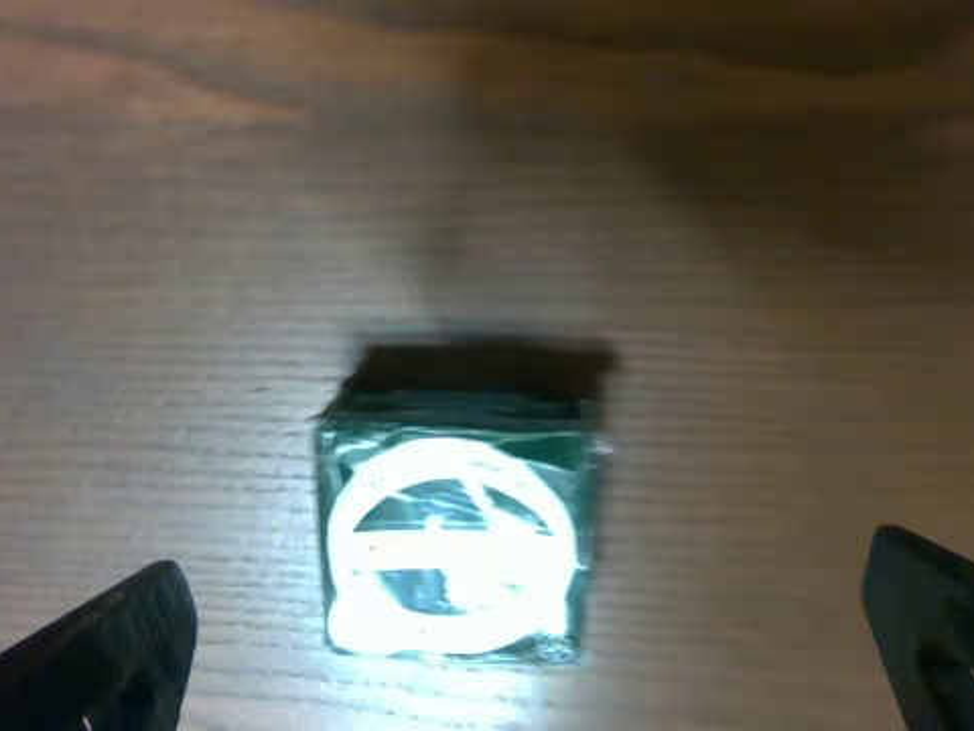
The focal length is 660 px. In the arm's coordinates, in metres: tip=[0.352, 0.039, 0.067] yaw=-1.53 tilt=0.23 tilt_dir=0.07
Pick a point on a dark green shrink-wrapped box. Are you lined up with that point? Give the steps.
Dark green shrink-wrapped box: pixel (459, 425)
Where the gripper would land: (511, 476)
Error right in the image: about -0.012 m
Error up in the image: about 0.009 m
Image right, in the arm's axes = (cos(yaw), sin(yaw)) = (cos(-1.53), sin(-1.53)) = (0.041, -0.999)
Image up, in the arm's axes = (-sin(yaw), cos(yaw)) = (0.999, 0.041)
Move = error right * image right + error up * image up = -0.012 * (0.041, -0.999) + 0.009 * (0.999, 0.041) = (0.008, 0.012) m
Goal = tip + move = (0.352, 0.039) + (0.008, 0.012) = (0.360, 0.051) m
Distance to move = sqrt(0.008^2 + 0.012^2) = 0.014 m
Lined up (within 0.02 m)? 0.014 < 0.02, so yes
